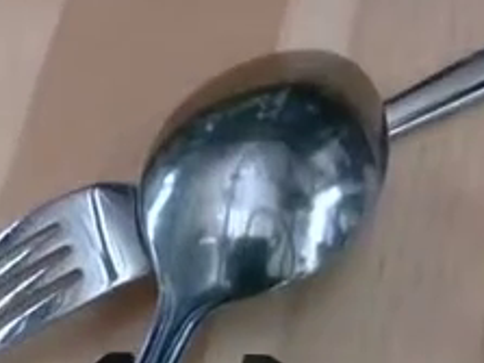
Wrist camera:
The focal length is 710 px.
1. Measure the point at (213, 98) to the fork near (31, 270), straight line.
4.4 centimetres
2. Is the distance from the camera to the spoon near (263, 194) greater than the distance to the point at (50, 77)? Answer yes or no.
No
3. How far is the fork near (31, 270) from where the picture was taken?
12.2 centimetres
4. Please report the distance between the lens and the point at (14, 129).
14.3 centimetres
